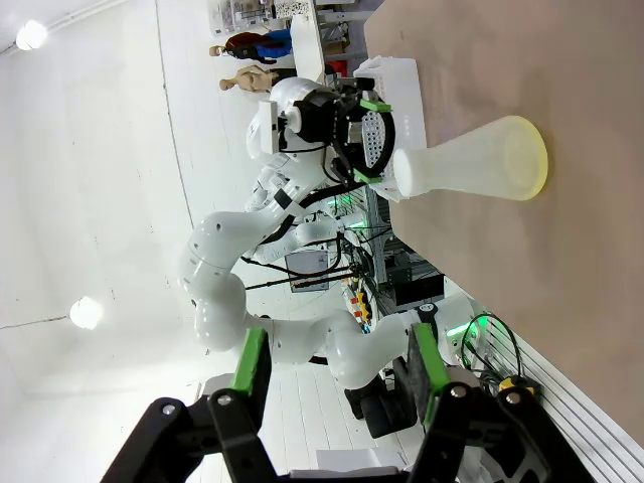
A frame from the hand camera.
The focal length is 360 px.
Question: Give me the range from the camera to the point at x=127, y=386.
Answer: 348.1 cm

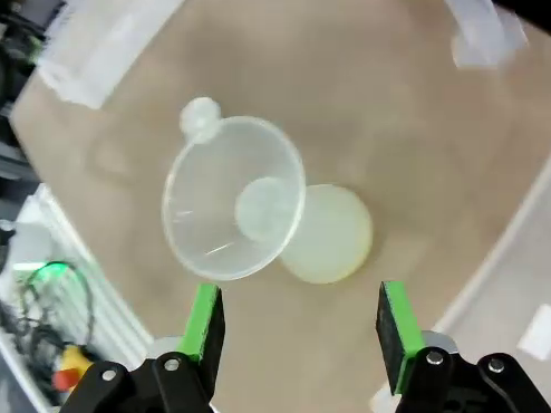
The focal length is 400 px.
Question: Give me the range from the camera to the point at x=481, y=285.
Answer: 36.5 cm

